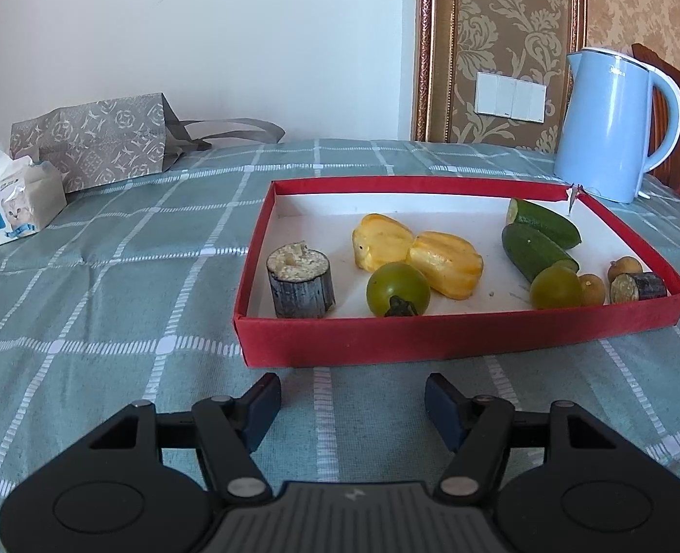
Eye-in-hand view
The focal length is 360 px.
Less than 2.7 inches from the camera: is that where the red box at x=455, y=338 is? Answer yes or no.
No

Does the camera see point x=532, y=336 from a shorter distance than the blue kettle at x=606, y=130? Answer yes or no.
Yes

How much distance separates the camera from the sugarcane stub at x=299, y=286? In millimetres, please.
Maybe 187 millimetres.

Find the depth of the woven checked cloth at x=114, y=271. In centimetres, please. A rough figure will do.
The camera is 26 centimetres from the woven checked cloth at x=114, y=271.

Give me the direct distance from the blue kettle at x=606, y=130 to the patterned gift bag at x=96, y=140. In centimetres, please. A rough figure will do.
My estimate is 74 centimetres.

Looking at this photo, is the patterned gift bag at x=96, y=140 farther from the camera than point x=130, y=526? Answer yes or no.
Yes

